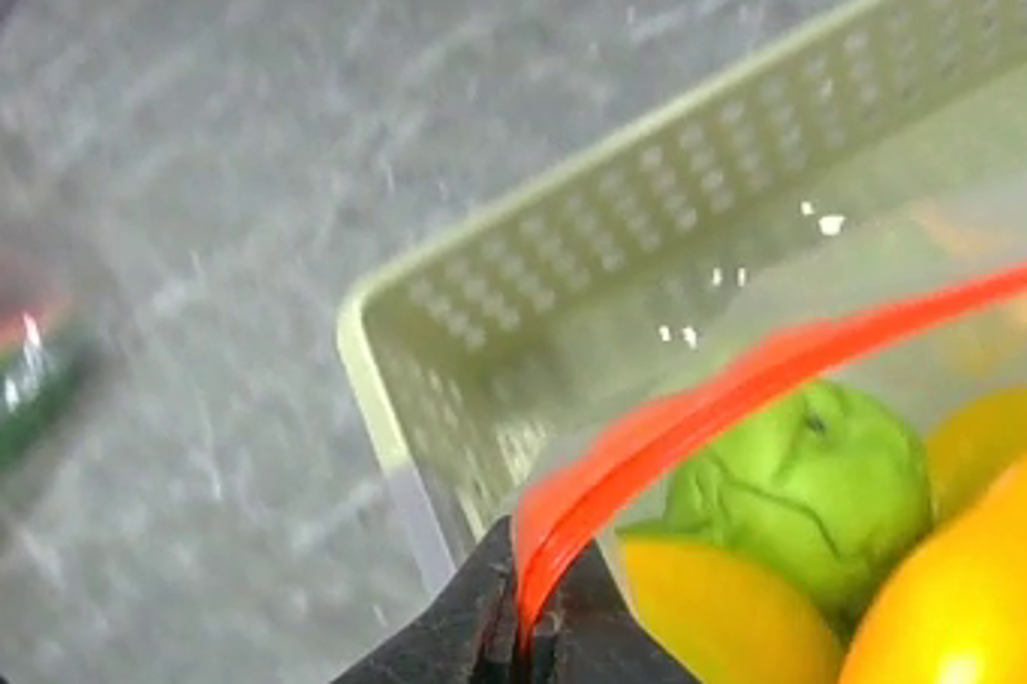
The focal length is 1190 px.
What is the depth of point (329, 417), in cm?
47.9
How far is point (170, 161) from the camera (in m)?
0.54
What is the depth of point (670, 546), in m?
0.27
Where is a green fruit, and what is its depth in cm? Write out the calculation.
Position in the image: (811, 489)
Edges: (764, 566), (862, 396)
Size in pixels = sqrt((862 - 764)^2 + (566 - 396)^2) = 196 px
True size: about 4.7 cm
Distance from the camera = focal length * true size / size in pixels = 1190 * 4.7 / 196 = 28.5 cm
